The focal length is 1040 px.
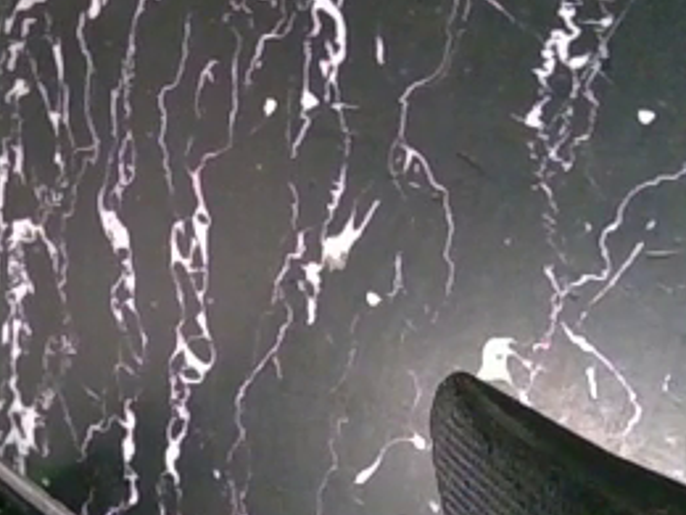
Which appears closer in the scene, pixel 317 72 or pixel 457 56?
pixel 457 56

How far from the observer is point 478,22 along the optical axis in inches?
14.54

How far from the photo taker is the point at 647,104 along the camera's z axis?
1.110ft

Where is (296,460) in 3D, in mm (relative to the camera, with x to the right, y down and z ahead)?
(-21, 89, 455)

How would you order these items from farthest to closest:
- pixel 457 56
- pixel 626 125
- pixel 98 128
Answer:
pixel 98 128 → pixel 457 56 → pixel 626 125

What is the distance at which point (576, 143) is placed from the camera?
13.97 inches

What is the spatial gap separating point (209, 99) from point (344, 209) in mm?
86

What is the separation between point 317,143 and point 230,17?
0.07 m

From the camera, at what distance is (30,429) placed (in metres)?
0.59

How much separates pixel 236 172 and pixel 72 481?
0.738 feet

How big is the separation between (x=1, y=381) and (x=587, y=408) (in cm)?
36.6

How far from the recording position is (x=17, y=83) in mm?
542

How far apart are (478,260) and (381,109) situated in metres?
0.07

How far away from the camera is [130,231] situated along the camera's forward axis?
501 millimetres

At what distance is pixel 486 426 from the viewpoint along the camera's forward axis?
129 mm

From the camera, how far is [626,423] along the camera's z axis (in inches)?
14.14

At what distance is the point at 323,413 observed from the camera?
17.37 inches

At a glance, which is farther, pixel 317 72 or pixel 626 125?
pixel 317 72

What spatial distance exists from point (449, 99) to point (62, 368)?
0.933ft

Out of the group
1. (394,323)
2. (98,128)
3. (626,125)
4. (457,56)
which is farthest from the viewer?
(98,128)

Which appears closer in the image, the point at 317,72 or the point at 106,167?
the point at 317,72

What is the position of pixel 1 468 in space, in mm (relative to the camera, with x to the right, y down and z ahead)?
(-209, 130, 613)

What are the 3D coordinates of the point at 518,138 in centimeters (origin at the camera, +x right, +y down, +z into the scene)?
(5.8, -4.0, 36.7)
